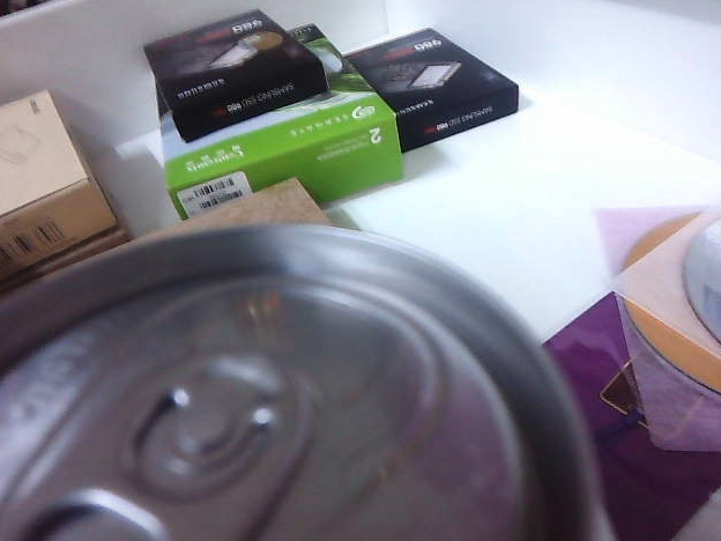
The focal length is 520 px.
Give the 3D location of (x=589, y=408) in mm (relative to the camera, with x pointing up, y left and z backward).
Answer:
(-55, -91, -209)

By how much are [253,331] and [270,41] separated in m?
0.215

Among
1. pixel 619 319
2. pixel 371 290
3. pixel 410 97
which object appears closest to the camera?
pixel 619 319

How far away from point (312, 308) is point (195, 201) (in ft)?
0.320

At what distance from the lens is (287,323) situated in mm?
264

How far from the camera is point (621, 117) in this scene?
0.338 m

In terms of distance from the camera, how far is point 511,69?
1.299ft

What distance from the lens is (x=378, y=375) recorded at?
241 millimetres

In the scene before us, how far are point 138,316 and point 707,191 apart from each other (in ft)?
1.018

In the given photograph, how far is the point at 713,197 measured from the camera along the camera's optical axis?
0.281 metres

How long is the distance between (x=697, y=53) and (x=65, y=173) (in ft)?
1.121

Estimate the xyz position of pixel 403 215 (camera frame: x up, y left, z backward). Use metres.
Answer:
(0.033, -0.026, -0.316)

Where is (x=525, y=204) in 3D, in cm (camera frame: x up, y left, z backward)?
(3.9, -9.6, -30.6)

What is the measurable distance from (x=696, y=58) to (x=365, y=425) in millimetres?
257

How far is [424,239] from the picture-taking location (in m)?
0.298

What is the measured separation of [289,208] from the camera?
287 millimetres

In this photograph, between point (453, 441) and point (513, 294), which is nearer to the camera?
point (453, 441)

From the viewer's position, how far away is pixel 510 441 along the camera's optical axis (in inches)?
8.35

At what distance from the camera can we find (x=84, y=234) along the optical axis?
11.39 inches

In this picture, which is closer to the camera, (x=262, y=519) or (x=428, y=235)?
(x=262, y=519)

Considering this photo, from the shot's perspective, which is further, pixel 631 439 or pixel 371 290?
pixel 371 290

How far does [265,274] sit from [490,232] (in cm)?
12.6

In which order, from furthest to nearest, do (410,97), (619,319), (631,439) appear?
(410,97) > (619,319) > (631,439)
